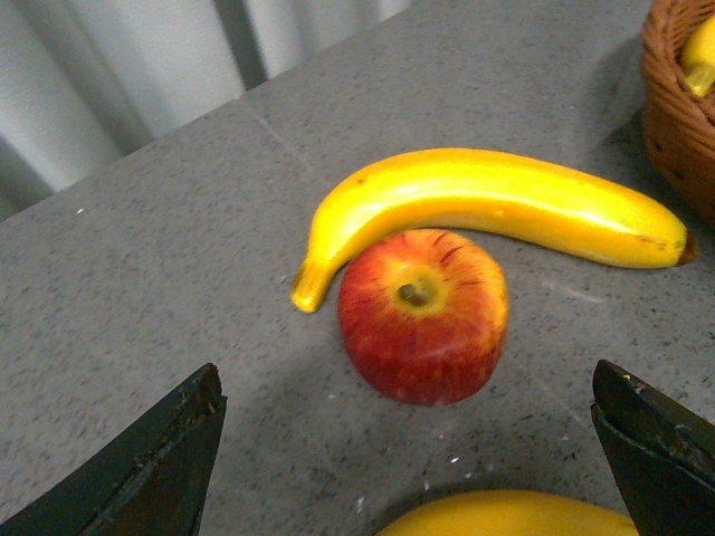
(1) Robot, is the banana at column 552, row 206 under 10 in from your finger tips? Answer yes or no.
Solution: yes
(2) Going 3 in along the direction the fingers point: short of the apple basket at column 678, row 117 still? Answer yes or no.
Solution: yes
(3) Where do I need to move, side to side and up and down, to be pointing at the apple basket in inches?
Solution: 5 in right / 1 in up
